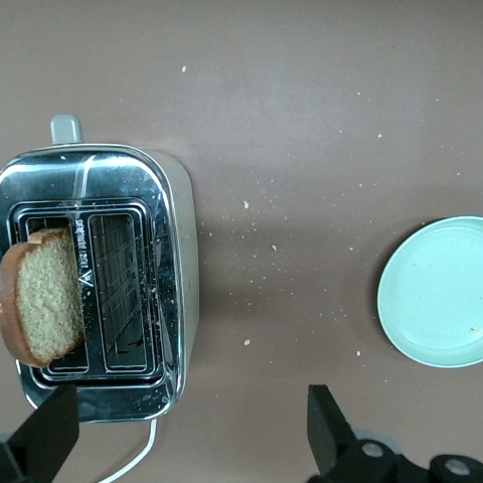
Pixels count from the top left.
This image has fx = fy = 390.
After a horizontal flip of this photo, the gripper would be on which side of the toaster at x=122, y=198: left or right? left
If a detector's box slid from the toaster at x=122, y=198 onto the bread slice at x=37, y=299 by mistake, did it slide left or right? left
